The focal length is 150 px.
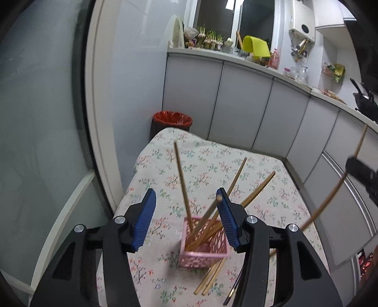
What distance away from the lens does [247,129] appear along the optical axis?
108.9 centimetres

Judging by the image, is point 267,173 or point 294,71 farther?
point 294,71

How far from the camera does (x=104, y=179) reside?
26.8cm

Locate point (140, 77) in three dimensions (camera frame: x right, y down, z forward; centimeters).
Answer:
(-21.5, -36.8, 59.1)

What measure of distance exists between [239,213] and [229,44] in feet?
5.636

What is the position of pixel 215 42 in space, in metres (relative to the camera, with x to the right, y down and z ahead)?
(0.312, -1.210, 1.175)

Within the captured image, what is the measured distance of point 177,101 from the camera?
104.5cm

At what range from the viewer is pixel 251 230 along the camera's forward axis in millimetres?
68

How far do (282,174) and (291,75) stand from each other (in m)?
1.274

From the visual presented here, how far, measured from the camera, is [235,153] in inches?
23.84

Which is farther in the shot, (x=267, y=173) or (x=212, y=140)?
(x=212, y=140)

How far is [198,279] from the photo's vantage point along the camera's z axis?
20.8 centimetres

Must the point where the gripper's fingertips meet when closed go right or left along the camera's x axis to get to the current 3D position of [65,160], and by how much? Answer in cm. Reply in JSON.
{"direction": "left", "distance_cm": 18.5}

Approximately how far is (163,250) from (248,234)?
0.256 meters

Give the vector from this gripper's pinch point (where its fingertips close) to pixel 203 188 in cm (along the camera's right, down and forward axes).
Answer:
(5.0, 6.1, 29.4)

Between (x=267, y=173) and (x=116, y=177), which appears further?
(x=267, y=173)

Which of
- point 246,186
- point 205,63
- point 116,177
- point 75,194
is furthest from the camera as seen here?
point 205,63

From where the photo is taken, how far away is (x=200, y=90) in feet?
3.213

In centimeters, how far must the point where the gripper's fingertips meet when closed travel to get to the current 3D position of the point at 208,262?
17.1

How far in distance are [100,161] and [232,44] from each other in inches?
66.73

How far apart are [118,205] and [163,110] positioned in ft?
2.953

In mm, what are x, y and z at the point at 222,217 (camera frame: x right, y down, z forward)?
(26, 45, 96)

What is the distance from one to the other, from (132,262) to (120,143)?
0.462 m

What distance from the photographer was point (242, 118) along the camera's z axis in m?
1.049

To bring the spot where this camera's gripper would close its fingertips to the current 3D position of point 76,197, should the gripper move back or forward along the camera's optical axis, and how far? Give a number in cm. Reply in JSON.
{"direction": "forward", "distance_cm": 5.1}

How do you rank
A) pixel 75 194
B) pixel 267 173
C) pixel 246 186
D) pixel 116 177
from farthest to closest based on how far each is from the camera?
pixel 267 173
pixel 246 186
pixel 116 177
pixel 75 194

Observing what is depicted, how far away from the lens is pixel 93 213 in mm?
240
